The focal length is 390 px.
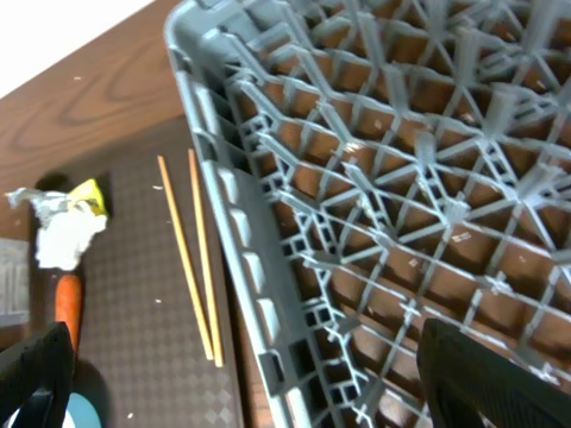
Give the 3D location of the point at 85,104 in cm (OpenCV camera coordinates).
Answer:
(-28.7, -15.8, 52.6)

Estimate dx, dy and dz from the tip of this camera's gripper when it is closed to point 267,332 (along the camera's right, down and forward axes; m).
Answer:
(-0.005, 0.054, 0.193)

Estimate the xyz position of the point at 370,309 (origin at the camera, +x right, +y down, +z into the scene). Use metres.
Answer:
(0.074, 0.084, 0.348)

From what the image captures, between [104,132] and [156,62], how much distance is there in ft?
0.39

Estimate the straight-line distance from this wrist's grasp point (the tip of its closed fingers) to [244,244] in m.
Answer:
0.22

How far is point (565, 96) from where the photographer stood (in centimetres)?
29.9

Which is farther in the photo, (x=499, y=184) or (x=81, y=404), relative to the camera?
(x=81, y=404)

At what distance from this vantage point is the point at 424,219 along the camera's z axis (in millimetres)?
337

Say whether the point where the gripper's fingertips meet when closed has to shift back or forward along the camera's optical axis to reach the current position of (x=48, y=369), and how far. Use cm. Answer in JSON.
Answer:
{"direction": "back", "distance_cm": 2.4}

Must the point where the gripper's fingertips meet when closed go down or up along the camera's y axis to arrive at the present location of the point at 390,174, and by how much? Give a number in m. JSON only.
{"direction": "up", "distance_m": 0.069}

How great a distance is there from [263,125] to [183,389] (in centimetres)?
29.1

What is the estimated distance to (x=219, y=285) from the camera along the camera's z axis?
0.40 m

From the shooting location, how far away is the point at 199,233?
1.367 feet

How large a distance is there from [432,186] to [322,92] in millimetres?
131

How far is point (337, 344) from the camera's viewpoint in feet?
1.13

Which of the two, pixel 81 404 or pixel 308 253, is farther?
pixel 81 404

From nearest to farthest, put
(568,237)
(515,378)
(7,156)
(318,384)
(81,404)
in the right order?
1. (515,378)
2. (568,237)
3. (318,384)
4. (81,404)
5. (7,156)

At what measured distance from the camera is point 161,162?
453 millimetres

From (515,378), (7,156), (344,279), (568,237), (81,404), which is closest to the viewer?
(515,378)

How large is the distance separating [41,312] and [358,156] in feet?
1.49

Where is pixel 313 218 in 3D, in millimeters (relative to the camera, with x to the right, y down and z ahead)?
(25, 4, 365)

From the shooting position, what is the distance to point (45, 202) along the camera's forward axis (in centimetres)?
48.8

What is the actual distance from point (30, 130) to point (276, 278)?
19.12 inches

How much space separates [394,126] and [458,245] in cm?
11.5

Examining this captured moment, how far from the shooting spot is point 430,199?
1.092 feet

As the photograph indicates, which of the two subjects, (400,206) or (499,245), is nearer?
(499,245)

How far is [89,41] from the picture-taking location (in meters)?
0.54
